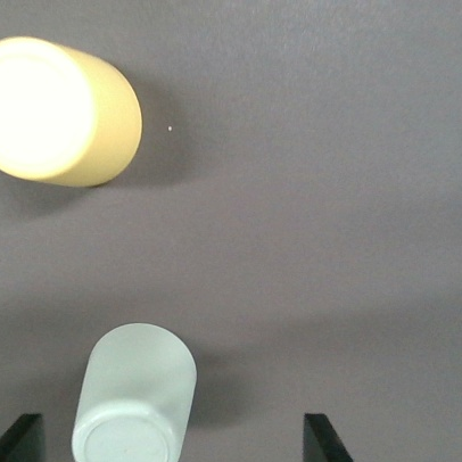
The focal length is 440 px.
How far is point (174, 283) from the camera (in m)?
0.29
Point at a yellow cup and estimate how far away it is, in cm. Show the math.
Location: (50, 113)
Endpoints: (31, 179), (69, 48)
Span in the image = sqrt((69 - 31)^2 + (179 - 48)^2) = 136 px
Actual span ≈ 5.7 cm
Distance from the camera = focal length * actual span / span in the image = 440 * 5.7 / 136 = 18.4 cm
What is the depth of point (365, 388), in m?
0.32
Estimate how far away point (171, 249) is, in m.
0.28
